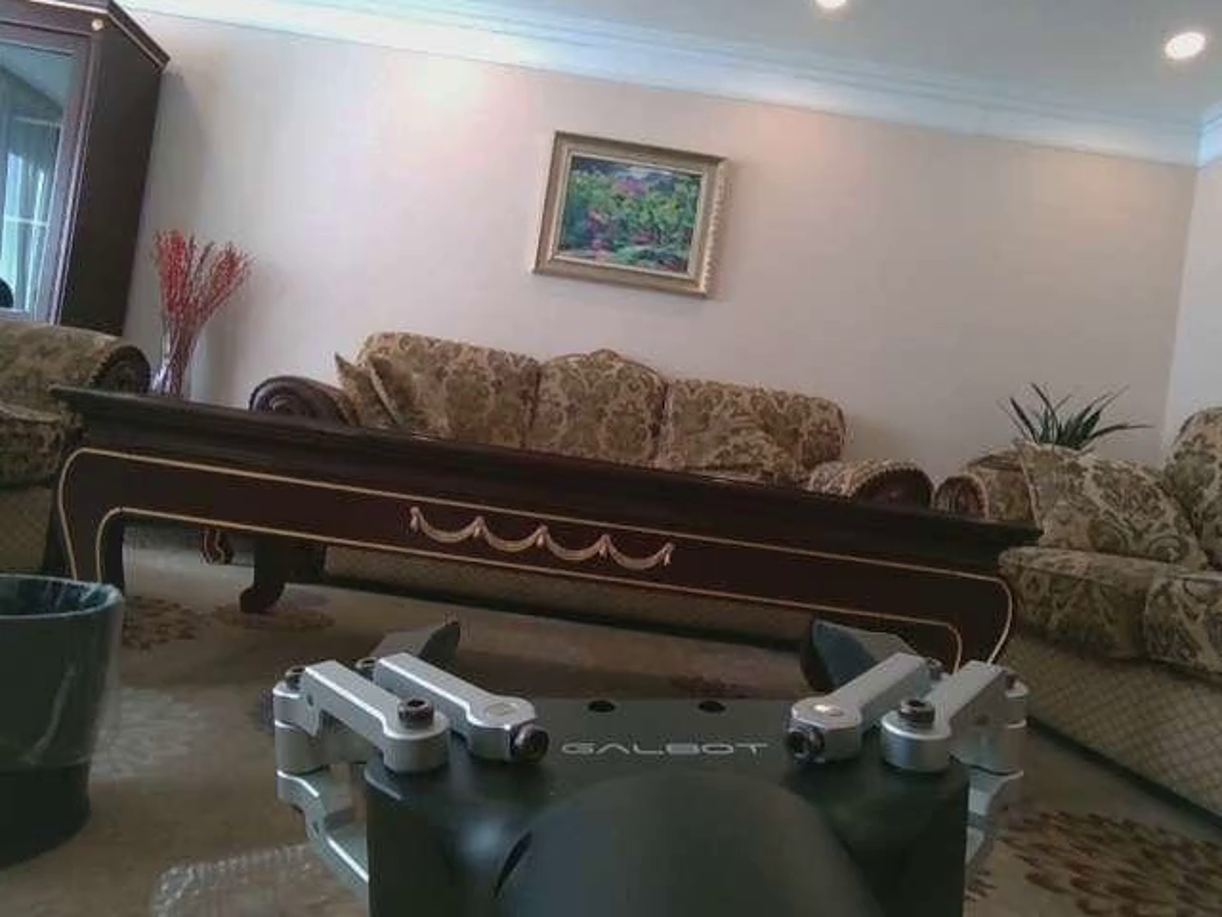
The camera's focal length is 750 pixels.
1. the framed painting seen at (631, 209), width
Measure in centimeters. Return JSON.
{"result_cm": 78.4}
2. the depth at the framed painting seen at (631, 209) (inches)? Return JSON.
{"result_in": 132.7}
